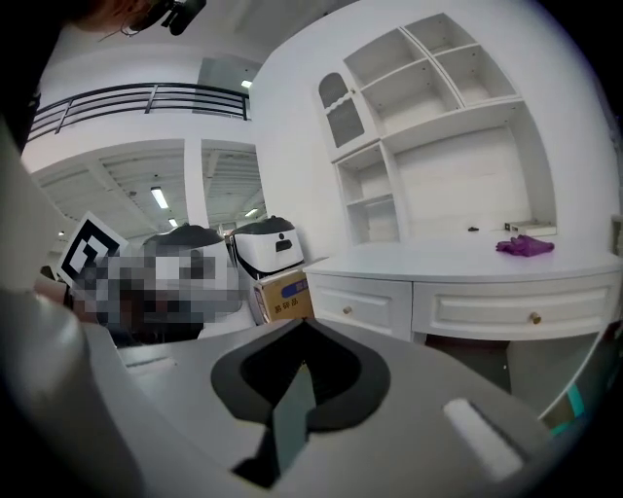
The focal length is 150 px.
The point at (359, 283) lies at roughly 15.6 inches from the camera.
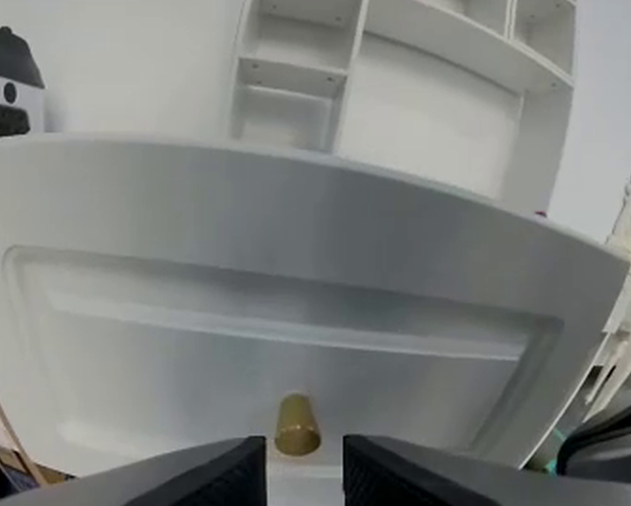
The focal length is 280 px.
The point at (93, 433) lies at roughly 4.6 inches from the camera.
